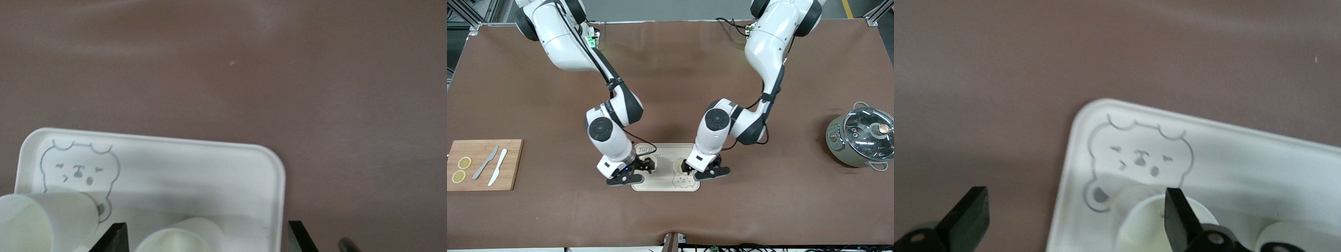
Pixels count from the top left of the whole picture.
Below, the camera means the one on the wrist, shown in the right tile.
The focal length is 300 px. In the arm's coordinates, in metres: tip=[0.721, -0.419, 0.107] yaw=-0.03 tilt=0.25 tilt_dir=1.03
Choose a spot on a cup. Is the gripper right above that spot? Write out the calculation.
Cup: at (1148, 239)
Spot straight below the gripper: (1070, 174)
Gap right in the picture ≈ 0.050 m
Gap up in the picture ≈ -0.034 m
Picture right, in the arm's axes = (cos(yaw), sin(yaw)) = (cos(-0.03), sin(-0.03)) = (1.000, -0.030)
Picture up, in the arm's axes = (-sin(yaw), cos(yaw)) = (0.030, 1.000)
Move = gap right × picture right + gap up × picture up = 0.050 × (1.000, -0.030) + (-0.034) × (0.030, 1.000) = (0.049, -0.036) m
Goal = tip + move = (0.721, -0.419) + (0.049, -0.036) = (0.770, -0.455) m
Distance to move = √(0.049² + (-0.036)²) = 0.061 m
Lined up (within 0.02 m)? 0.061 ≥ 0.02, so no
